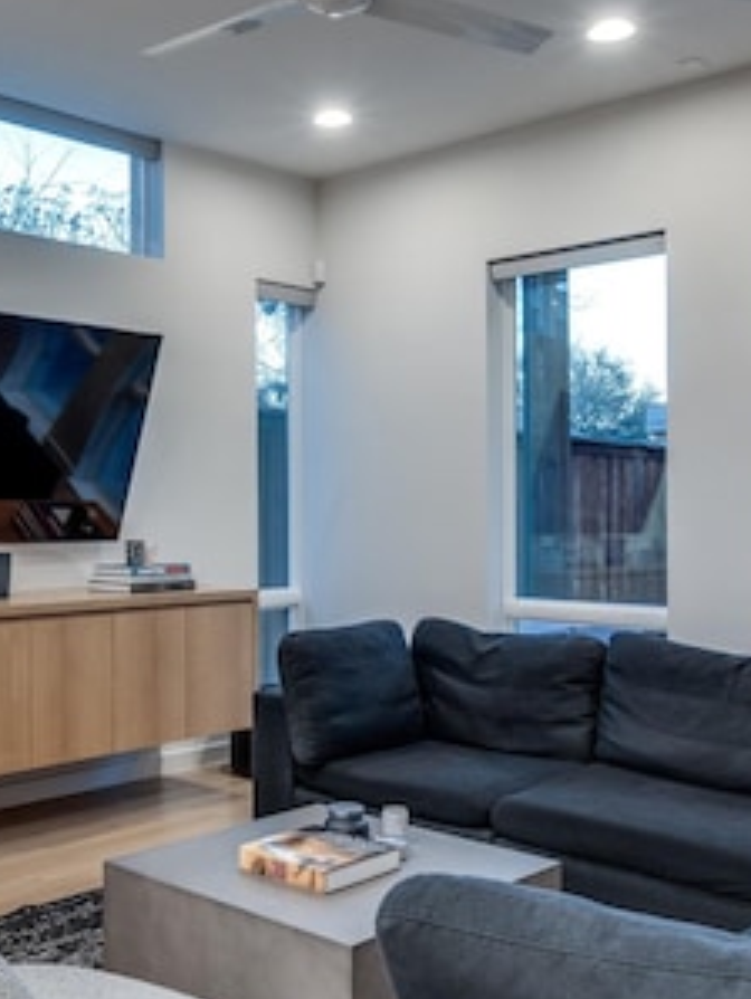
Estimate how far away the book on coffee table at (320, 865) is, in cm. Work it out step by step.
Endpoints: (242, 844), (392, 872)
True size ≈ 34.0 cm
Apparent size = √((392 - 242)² + (872 - 844)²) = 153 px
Focal length ≈ 1220 px
Depth = focal length · true size / apparent size = 1220 · 34.0 / 153 = 271.1 cm
